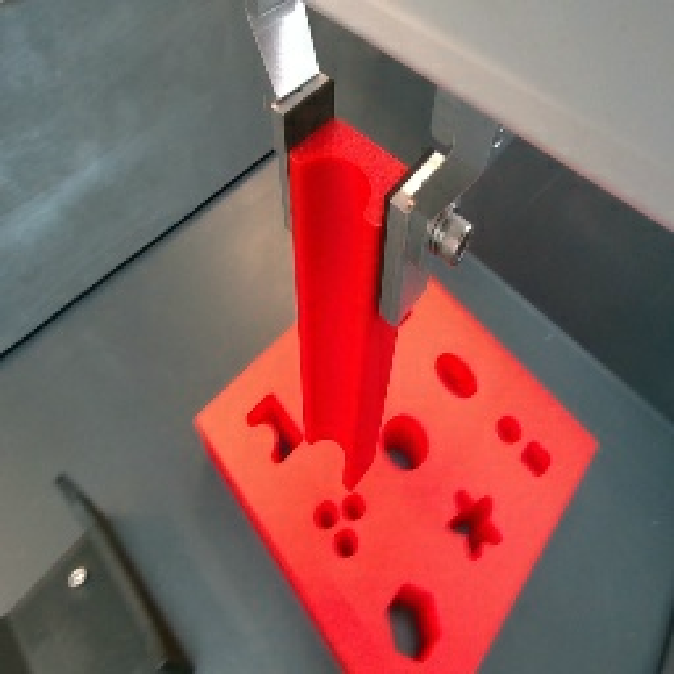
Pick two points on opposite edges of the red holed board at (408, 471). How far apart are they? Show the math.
Physical size ≈ 23.0 cm
Edge pixels: (295, 585), (518, 362)
Apparent size = sqrt((518 - 295)^2 + (585 - 362)^2) = 315 px
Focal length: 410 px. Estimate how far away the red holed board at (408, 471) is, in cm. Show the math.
Distance = focal length * physical size / apparent size = 410 * 23.0 / 315 = 29.9 cm
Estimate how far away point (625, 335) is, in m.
0.391
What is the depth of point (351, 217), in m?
0.134
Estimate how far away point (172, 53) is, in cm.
46.4
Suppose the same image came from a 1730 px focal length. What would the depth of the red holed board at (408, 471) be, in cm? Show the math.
Distance = focal length * physical size / apparent size = 1730 * 23.0 / 315 = 126.3 cm
